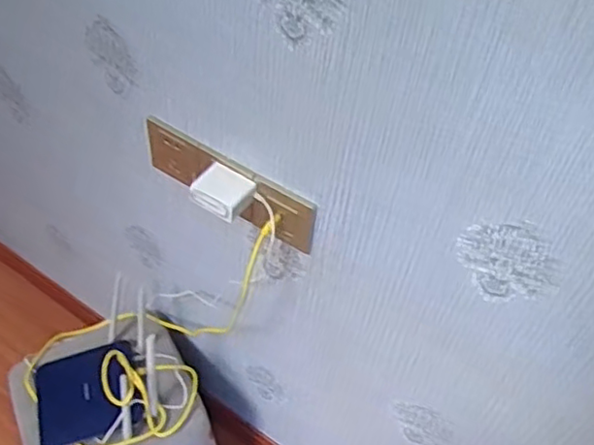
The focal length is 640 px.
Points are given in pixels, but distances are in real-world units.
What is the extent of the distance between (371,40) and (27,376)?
0.868 meters

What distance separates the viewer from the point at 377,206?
707 millimetres

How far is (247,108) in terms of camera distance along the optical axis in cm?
75.3

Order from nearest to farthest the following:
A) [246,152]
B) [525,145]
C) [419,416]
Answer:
[525,145]
[246,152]
[419,416]

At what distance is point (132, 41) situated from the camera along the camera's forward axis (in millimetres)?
813

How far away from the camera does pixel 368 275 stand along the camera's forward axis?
2.596 feet

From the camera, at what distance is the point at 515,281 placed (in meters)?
0.651

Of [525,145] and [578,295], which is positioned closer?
[525,145]

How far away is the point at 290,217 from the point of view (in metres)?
0.797

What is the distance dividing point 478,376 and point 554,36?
17.75 inches

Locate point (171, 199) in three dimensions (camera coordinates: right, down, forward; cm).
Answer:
(-20.1, -3.7, 102.5)

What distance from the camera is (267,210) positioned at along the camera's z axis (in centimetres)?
80.1

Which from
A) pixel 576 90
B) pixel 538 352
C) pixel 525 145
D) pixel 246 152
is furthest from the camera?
pixel 246 152

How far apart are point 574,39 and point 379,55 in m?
0.167

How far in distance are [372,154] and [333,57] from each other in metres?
0.107

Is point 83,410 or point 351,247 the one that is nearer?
point 351,247

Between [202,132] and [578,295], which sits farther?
[202,132]

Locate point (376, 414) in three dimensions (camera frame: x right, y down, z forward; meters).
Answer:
(0.130, 0.317, 1.057)

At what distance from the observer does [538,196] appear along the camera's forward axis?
0.575 meters

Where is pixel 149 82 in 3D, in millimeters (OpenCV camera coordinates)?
(-191, -182, 840)

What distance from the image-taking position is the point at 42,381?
3.509 feet

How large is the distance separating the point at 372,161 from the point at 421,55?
139 mm

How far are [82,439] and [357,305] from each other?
21.33 inches
